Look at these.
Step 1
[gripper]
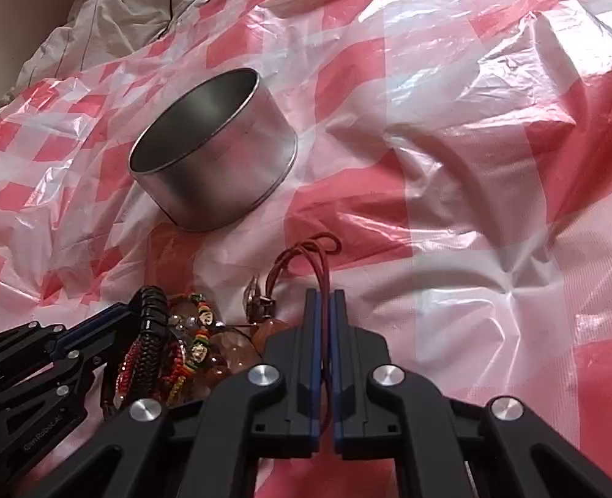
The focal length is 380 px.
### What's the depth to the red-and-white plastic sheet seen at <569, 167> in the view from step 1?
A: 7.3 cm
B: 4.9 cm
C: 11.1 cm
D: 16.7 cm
C

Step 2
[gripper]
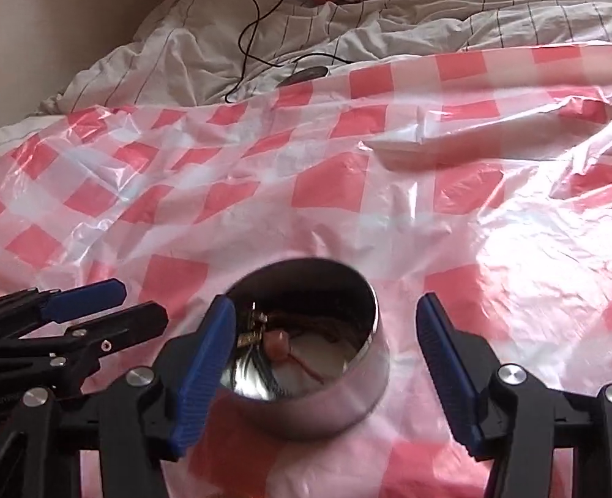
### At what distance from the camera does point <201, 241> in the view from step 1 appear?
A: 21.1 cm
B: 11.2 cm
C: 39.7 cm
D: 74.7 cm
A

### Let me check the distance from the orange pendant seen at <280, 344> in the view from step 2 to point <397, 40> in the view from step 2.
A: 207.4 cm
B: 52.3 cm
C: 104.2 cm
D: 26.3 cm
B

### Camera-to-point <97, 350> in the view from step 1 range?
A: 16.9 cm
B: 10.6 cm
A

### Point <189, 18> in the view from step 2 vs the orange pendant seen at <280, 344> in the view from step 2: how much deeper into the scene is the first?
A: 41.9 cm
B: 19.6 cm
A

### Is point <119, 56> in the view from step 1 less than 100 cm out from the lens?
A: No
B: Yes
B

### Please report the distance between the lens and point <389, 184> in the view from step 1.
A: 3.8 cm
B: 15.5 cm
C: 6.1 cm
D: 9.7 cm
B

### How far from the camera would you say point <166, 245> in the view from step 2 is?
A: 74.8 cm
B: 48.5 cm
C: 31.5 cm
C

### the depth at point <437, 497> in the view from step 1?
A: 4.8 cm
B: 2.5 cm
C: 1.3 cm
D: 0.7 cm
A

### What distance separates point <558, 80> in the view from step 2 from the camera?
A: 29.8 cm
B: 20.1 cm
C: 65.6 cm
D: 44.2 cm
A

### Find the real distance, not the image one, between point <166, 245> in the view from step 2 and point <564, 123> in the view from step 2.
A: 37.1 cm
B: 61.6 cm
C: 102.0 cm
A

